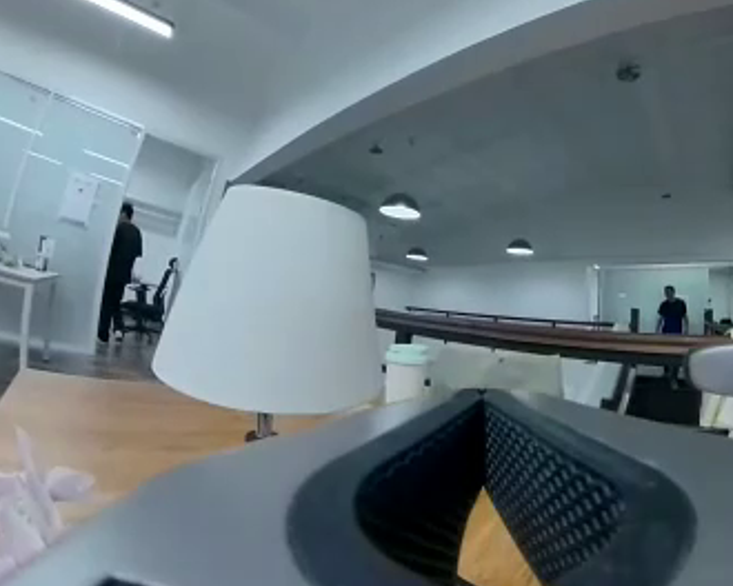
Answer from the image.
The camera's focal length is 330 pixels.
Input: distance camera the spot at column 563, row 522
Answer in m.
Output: Roughly 0.067 m from the viewpoint.
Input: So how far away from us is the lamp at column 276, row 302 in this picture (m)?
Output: About 0.258 m.
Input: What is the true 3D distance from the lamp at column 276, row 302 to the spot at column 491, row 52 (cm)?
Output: It's about 144.6 cm.
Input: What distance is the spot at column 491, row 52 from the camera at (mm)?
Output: About 1119 mm from the camera.
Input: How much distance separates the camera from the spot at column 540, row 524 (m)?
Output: The camera is 0.076 m from the spot at column 540, row 524.
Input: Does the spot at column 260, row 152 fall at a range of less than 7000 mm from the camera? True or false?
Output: true
